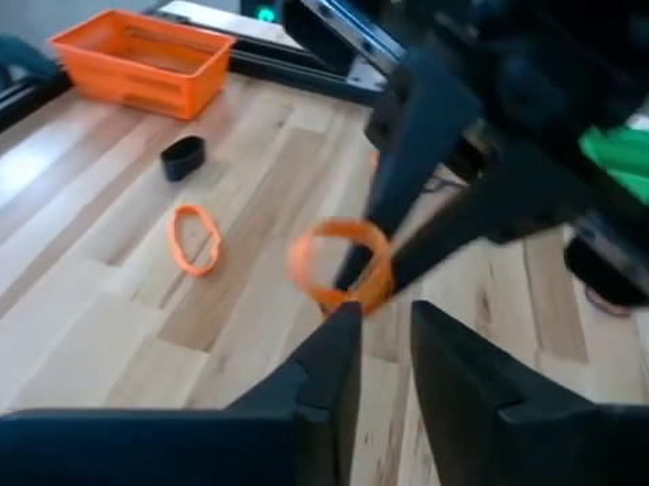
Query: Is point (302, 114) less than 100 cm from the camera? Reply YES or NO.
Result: YES.
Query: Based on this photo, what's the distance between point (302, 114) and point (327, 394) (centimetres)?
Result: ~48.6 cm.
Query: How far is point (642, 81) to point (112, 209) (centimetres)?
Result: ~36.6 cm.
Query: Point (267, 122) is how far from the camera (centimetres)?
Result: ~49.4 cm.
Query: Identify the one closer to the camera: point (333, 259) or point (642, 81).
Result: Point (642, 81).
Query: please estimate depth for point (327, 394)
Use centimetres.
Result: ~6.1 cm.
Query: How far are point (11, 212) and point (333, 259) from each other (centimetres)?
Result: ~25.5 cm.
